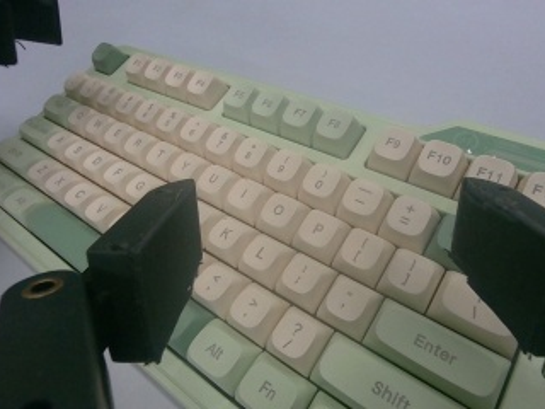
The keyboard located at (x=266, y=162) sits 0.165 m from the camera.
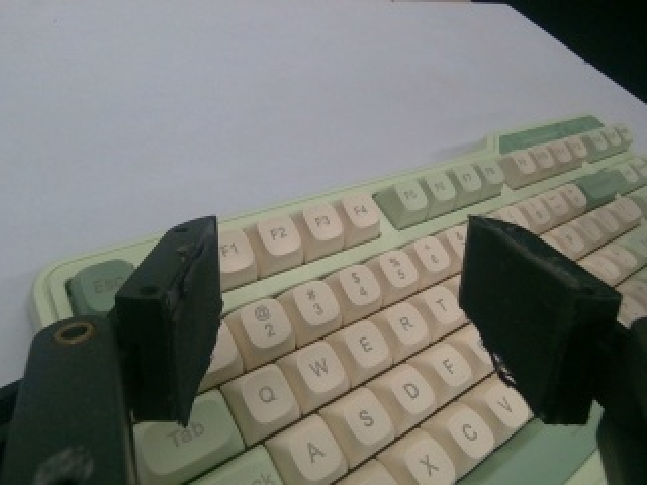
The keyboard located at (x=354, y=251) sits 0.169 m from the camera.
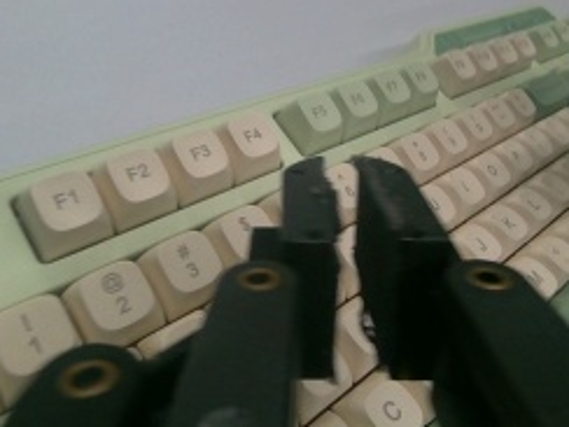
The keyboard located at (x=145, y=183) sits 0.131 m from the camera.
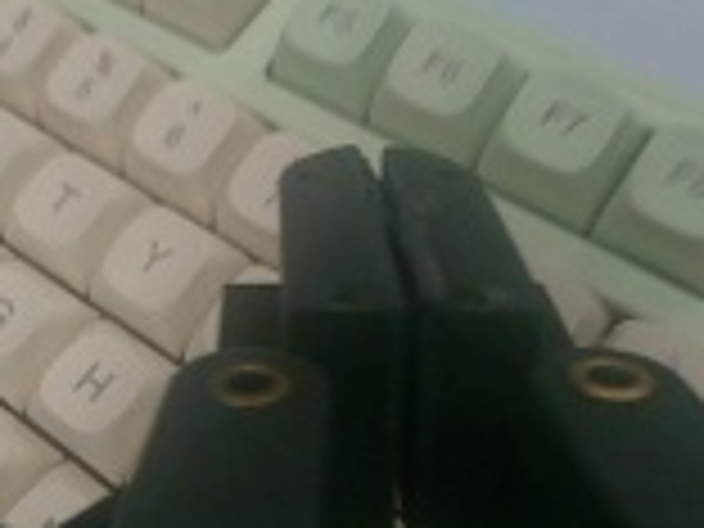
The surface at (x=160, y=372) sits 0.132 m from the camera.
